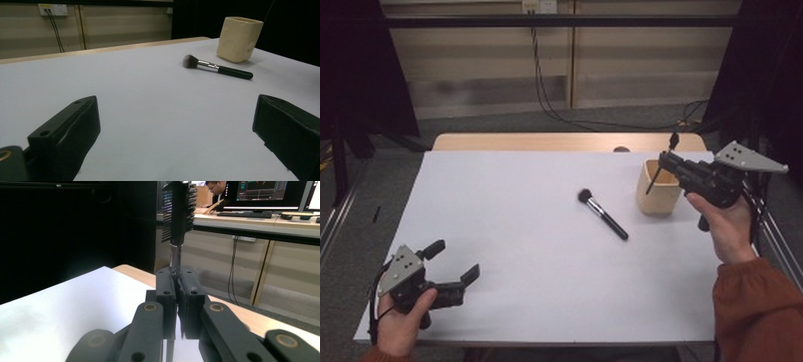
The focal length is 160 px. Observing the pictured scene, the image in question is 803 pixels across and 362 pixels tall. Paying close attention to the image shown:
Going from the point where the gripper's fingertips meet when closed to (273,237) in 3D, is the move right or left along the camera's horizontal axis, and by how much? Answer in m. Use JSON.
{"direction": "right", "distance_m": 0.601}

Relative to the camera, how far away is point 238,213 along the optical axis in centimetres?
152.8

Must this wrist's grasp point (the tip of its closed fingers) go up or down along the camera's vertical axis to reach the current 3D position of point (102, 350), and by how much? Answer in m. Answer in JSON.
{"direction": "down", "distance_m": 0.018}

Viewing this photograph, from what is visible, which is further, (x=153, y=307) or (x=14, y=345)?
(x=14, y=345)

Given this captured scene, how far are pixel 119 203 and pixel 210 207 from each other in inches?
36.17

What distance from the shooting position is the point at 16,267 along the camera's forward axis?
2.945 ft

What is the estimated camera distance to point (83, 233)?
4.063ft

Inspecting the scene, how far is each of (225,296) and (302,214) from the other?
0.920 m

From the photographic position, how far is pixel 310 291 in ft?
3.904

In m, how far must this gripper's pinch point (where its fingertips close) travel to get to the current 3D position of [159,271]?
0.011

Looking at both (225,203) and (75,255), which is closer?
(75,255)

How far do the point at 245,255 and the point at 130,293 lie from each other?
1192mm

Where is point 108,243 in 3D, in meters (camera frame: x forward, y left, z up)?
(1.488, 0.459, 0.253)

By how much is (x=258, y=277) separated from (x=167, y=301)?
5.028 feet

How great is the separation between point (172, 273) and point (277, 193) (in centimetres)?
173.2

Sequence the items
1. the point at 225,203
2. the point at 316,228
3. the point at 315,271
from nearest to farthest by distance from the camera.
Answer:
1. the point at 316,228
2. the point at 315,271
3. the point at 225,203

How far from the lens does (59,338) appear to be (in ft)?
1.159

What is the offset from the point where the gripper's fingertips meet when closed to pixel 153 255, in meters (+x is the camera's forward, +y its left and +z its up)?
(1.398, 0.064, 0.145)

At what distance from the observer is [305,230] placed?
1.054m

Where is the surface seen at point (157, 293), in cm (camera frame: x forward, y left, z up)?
(8.0, 0.1, -1.1)

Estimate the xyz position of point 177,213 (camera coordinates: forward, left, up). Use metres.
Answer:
(0.084, -0.009, 0.029)

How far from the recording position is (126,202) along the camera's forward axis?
1509mm

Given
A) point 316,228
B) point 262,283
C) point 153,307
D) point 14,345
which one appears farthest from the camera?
point 262,283

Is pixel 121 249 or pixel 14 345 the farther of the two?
pixel 121 249

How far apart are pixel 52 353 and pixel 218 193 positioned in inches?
72.44

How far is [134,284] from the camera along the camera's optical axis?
55.5cm

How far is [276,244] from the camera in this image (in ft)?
3.956
